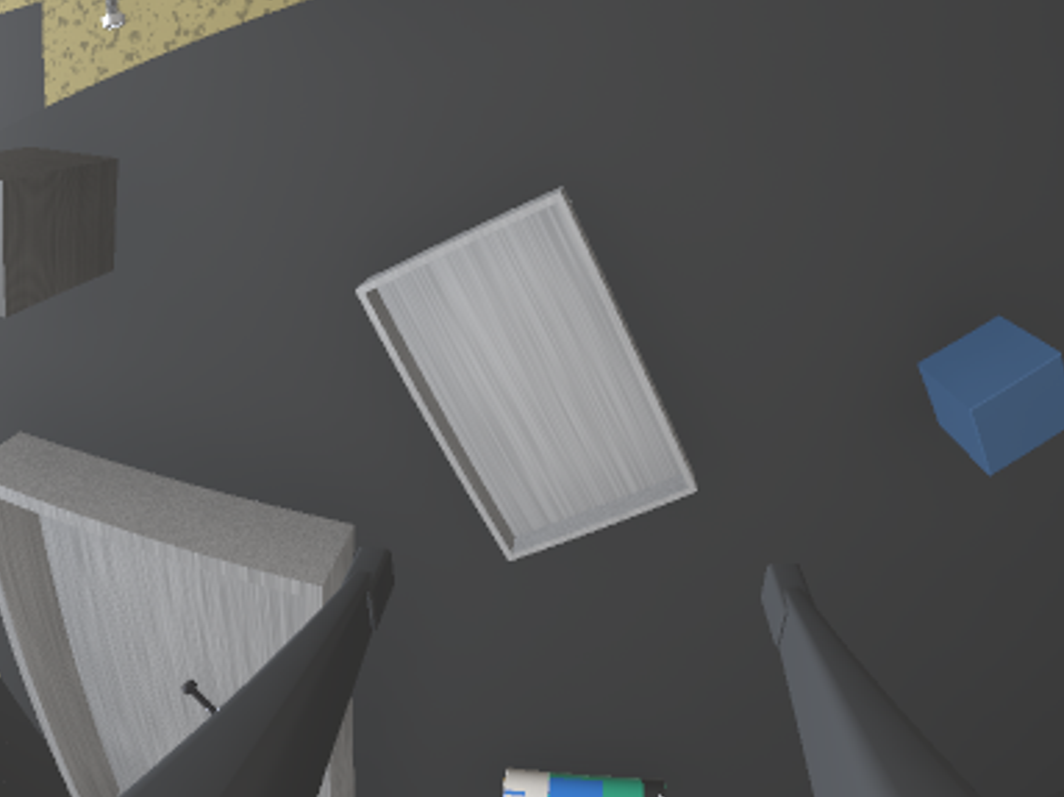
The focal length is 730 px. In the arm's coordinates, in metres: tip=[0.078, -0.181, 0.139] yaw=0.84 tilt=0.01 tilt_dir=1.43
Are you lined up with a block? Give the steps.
Block: pixel (998, 392)
Where the gripper would land: (582, 434)
Gap right in the image ≈ 0.111 m
Gap up in the image ≈ 0.029 m
Image right, in the arm's axes = (cos(yaw), sin(yaw)) = (cos(0.84), sin(0.84)) = (0.667, 0.745)
Image up, in the arm's axes = (-sin(yaw), cos(yaw)) = (-0.745, 0.667)
Move = gap right * image right + gap up * image up = 0.111 * (0.667, 0.745) + 0.029 * (-0.745, 0.667) = (0.052, 0.102) m
Target = tip + move = (0.078, -0.181) + (0.052, 0.102) = (0.130, -0.079) m
Distance to move = sqrt(0.052^2 + 0.102^2) = 0.114 m
Lined up (within 0.02 m)? 0.114 >= 0.02, so no
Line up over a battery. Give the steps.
Battery: pixel (584, 795)
Where the gripper would land: (582, 434)
Gap right in the image ≈ 0.006 m
Gap up in the image ≈ -0.158 m
Image right, in the arm's axes = (cos(yaw), sin(yaw)) = (cos(0.84), sin(0.84)) = (0.667, 0.745)
Image up, in the arm's axes = (-sin(yaw), cos(yaw)) = (-0.745, 0.667)
Move = gap right * image right + gap up * image up = 0.006 * (0.667, 0.745) + (-0.158) * (-0.745, 0.667) = (0.122, -0.101) m
Target = tip + move = (0.078, -0.181) + (0.122, -0.101) = (0.200, -0.282) m
Distance to move = sqrt(0.122^2 + (-0.101)^2) = 0.158 m
Lined up before moving (within 0.02 m)? 0.158 >= 0.02, so no
